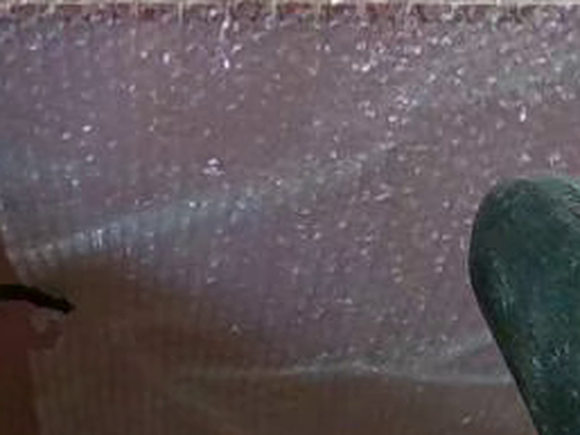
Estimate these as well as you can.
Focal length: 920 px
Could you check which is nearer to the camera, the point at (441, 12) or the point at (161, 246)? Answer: the point at (441, 12)
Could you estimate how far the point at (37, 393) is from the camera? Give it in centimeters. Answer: approximately 61.0 cm
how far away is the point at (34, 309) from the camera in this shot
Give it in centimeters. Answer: approximately 54.7 cm
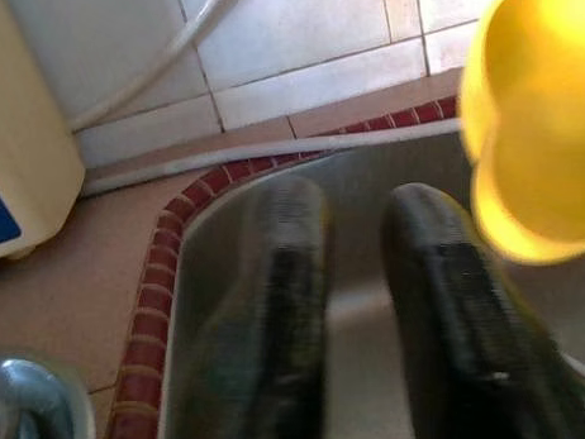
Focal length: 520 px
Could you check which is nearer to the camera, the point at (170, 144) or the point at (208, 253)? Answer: the point at (208, 253)
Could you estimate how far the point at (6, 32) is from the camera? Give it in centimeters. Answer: approximately 32.1 cm
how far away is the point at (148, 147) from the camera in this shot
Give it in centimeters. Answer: approximately 44.5 cm
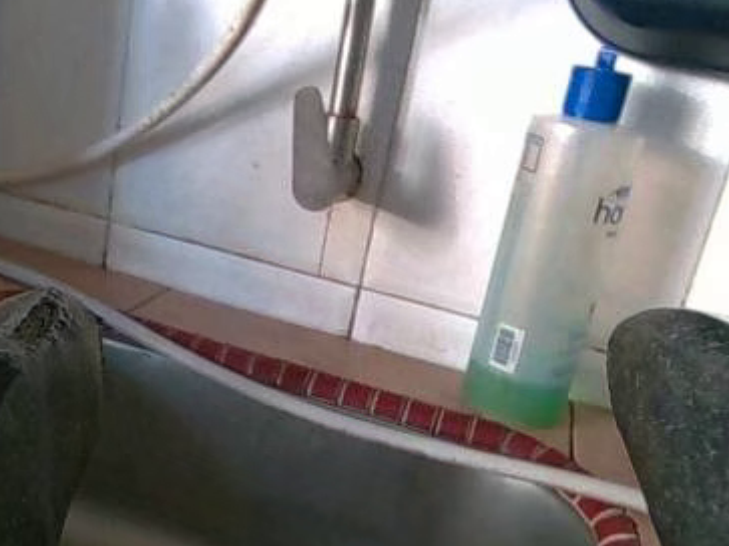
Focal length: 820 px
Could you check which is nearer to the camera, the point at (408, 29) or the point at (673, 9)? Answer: the point at (673, 9)
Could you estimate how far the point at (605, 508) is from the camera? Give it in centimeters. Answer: approximately 41.4 cm
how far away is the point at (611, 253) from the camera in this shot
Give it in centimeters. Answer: approximately 45.8 cm
